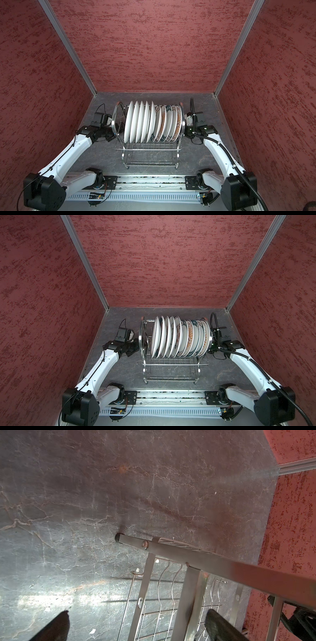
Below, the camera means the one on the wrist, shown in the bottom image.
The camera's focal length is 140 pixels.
Question: Find the gripper displacement, left-right and up-down in the camera view, that aligns it with the upright steel bar @ (190, 598).
(A) 4.0 centimeters to the left, then 0.4 centimeters up
(B) 4.0 centimeters to the right, then 0.4 centimeters up
Answer: B

Question: How far must the end effector move forward until its tips are level with the upright steel bar @ (190, 598)?
(A) 2.3 centimeters
(B) 1.2 centimeters
Answer: B

